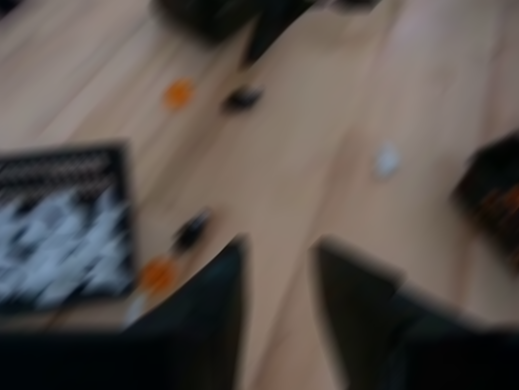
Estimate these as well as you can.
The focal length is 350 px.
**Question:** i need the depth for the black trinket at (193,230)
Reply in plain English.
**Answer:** Looking through the camera, the black trinket at (193,230) is about 277 millimetres away.

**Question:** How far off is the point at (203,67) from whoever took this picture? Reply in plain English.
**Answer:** The distance between the lens and the point at (203,67) is 375 millimetres.

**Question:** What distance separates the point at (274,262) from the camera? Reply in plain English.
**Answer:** The distance between the lens and the point at (274,262) is 282 millimetres.

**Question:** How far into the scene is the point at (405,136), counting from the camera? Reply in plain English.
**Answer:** Along the camera's viewing axis, the point at (405,136) is 365 millimetres out.

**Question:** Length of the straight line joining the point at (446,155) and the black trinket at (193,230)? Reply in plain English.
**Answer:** From the point at (446,155) to the black trinket at (193,230) it is 267 millimetres.

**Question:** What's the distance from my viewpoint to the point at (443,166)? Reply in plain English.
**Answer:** The picture puts the point at (443,166) at a depth of 353 millimetres.

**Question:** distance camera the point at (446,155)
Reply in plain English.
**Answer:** Judging by eye, the point at (446,155) is 360 millimetres from the camera.

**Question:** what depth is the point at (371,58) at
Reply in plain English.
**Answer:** From where the picture was taken, the point at (371,58) is about 418 millimetres away.

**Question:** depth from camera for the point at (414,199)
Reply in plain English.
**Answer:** Looking through the camera, the point at (414,199) is about 329 millimetres away.

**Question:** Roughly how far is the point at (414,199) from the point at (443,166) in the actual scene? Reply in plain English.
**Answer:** A straight line from the point at (414,199) to the point at (443,166) would be 56 millimetres long.

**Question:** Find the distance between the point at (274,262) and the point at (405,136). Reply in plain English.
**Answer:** Going straight from the point at (274,262) to the point at (405,136) covers 198 millimetres.

